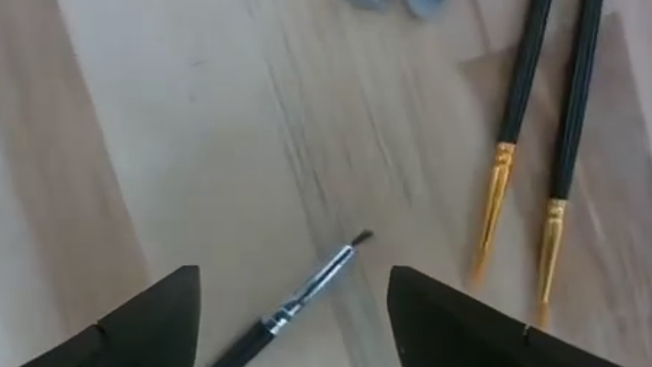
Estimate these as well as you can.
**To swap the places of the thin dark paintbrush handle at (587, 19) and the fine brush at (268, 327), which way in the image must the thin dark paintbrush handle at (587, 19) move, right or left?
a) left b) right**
a

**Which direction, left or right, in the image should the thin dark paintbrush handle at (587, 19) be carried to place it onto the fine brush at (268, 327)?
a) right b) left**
b

